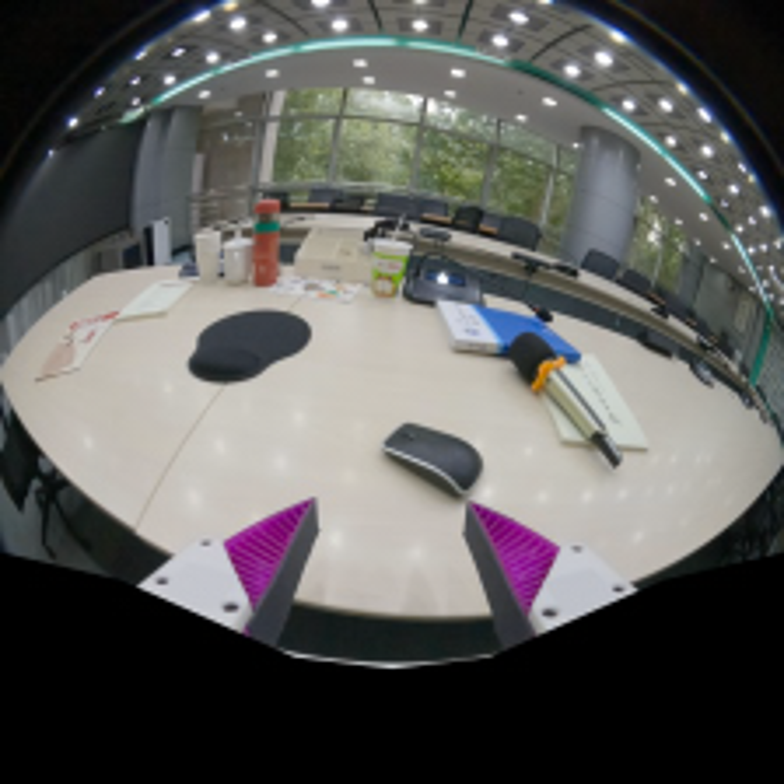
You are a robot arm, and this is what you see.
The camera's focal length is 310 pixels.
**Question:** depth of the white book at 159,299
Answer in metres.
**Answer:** 0.571

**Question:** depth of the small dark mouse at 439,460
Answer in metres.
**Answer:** 0.295

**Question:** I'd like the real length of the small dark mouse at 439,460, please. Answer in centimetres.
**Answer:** 9.7

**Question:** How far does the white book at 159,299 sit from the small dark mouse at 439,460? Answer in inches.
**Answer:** 29.5

